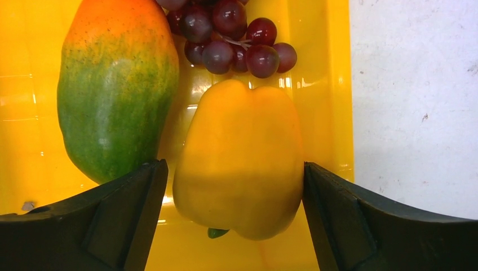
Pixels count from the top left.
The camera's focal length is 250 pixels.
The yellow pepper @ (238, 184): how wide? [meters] 0.062
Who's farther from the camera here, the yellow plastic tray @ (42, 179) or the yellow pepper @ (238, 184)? yellow plastic tray
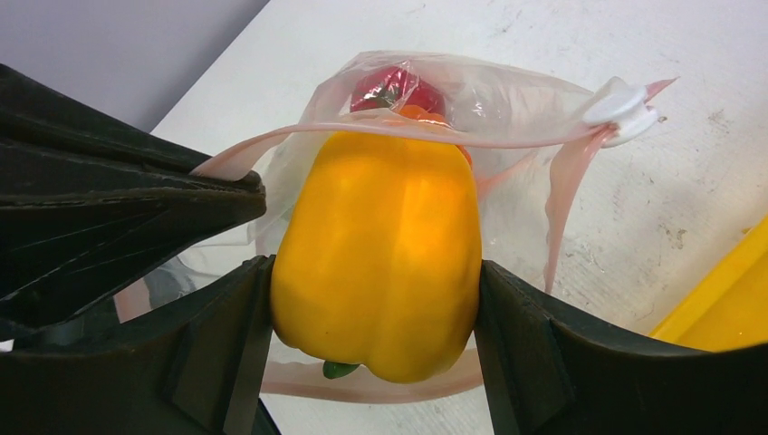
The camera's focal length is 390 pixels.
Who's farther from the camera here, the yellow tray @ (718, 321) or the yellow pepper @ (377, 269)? yellow tray
